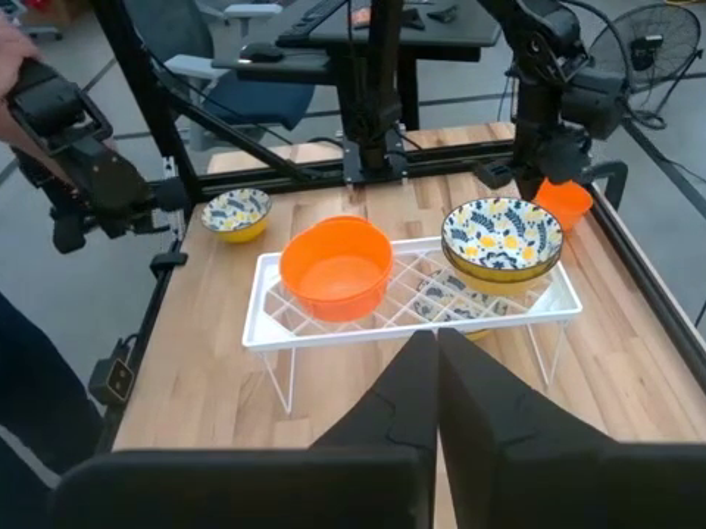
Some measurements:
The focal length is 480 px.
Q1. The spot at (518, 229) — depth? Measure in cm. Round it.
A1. 50

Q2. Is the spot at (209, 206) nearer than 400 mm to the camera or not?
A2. nope

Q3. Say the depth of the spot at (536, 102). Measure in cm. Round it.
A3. 60

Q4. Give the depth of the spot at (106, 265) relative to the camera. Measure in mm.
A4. 2207

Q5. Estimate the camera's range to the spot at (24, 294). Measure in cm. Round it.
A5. 214

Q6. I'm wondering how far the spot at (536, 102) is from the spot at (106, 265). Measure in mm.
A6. 2094

